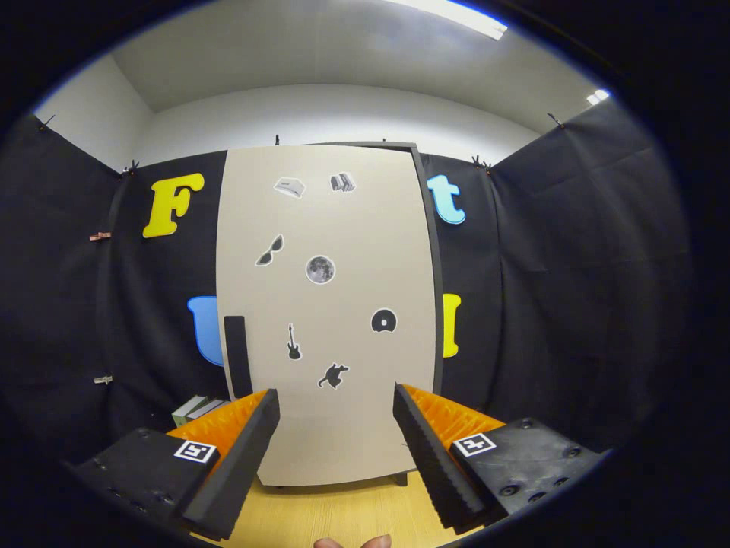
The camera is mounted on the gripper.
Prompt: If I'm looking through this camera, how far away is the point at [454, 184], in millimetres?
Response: 1058 millimetres.

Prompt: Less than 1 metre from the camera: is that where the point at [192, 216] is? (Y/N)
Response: Y.

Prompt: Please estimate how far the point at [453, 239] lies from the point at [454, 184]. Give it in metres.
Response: 0.312 metres.

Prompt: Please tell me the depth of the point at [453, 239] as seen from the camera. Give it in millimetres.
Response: 1030 millimetres.

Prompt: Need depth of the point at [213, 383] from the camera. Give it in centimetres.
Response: 67.7 centimetres.

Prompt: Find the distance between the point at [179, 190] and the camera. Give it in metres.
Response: 0.735 metres.

